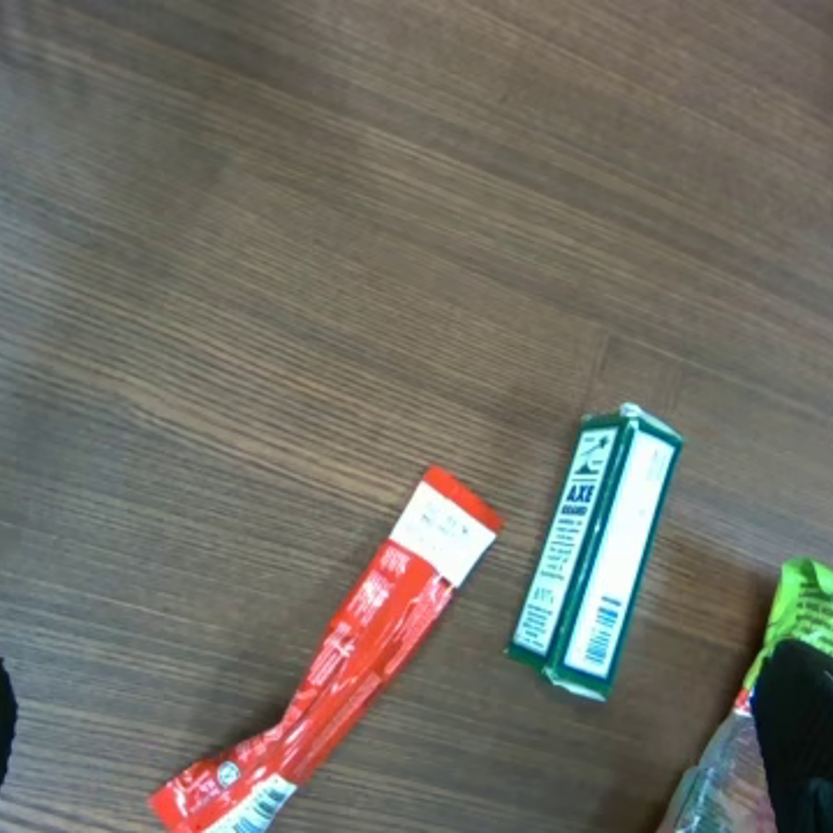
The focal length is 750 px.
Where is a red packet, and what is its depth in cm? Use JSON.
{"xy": [225, 797], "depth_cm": 23.8}
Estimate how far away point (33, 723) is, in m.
0.234
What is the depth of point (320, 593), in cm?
26.2
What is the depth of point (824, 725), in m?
0.081
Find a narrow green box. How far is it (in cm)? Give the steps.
Pixel: (621, 473)
Endpoints: (554, 684), (643, 411)
Size in the image = √((643 − 554)² + (684 − 411)²) = 287 px
Actual size ≈ 9.9 cm
Depth = focal length × actual size / size in the image = 750 × 9.9 / 287 = 25.9 cm
